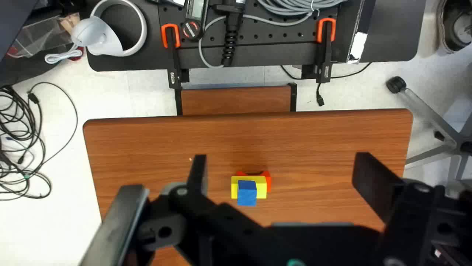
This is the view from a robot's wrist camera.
Does the blue toy measure less than 3 inches from side to side?
Yes
How far back from the lens is the blue toy?
Somewhere near 17.7 inches.
